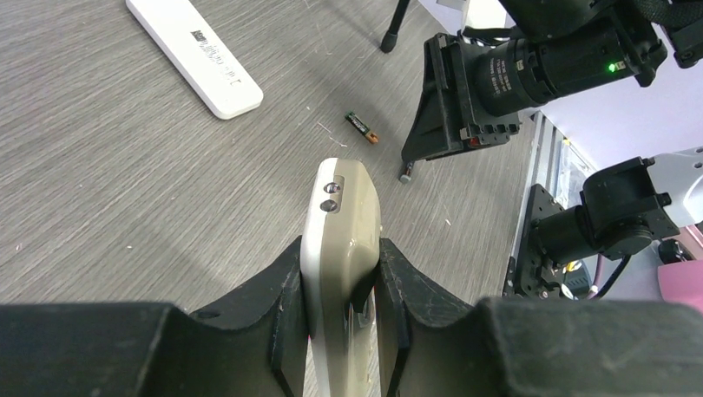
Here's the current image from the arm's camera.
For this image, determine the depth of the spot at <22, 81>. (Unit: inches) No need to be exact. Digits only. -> 10
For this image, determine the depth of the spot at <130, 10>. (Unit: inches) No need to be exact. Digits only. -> 12
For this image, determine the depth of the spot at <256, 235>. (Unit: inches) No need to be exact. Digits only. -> 11
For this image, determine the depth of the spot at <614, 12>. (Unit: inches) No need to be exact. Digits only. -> 9
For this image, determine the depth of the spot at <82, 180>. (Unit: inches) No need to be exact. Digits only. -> 9
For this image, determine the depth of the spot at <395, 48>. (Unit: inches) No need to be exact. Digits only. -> 20
